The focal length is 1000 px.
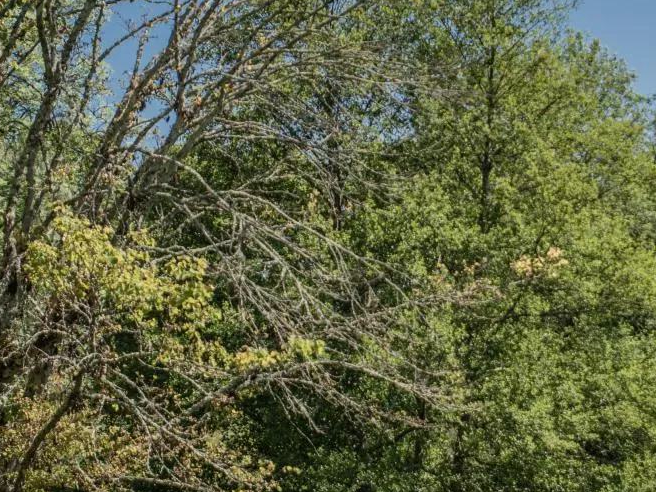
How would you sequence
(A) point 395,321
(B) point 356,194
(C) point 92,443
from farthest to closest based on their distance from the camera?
(B) point 356,194 > (A) point 395,321 > (C) point 92,443

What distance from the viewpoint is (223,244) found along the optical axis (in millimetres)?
9267

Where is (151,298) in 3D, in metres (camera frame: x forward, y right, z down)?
(7.55, -1.23, 0.36)

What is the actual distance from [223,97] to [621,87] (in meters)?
15.0

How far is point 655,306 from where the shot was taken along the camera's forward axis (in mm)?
13961

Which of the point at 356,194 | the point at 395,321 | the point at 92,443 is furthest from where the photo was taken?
the point at 356,194

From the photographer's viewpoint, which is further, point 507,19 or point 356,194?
point 507,19

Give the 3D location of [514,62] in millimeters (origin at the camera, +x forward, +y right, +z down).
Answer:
(14925, 2817, -2788)

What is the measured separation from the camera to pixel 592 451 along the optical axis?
1400 cm

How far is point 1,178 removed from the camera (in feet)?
50.3

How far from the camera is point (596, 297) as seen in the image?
13400 millimetres

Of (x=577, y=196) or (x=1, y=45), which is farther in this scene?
(x=577, y=196)

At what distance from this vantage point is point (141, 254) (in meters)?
7.37

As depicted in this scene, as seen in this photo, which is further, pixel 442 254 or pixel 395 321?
pixel 442 254

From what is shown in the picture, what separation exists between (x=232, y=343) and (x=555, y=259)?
407 cm

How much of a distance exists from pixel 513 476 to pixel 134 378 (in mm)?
4736

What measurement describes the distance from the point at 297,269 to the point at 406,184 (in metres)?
2.08

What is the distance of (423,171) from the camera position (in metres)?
14.4

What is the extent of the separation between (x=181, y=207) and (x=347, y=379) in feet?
12.5

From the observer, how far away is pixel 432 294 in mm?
10844

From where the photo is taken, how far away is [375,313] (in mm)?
9722

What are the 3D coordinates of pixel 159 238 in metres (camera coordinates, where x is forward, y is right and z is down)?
(11.06, -1.73, -0.09)

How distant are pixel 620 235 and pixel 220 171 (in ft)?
18.8
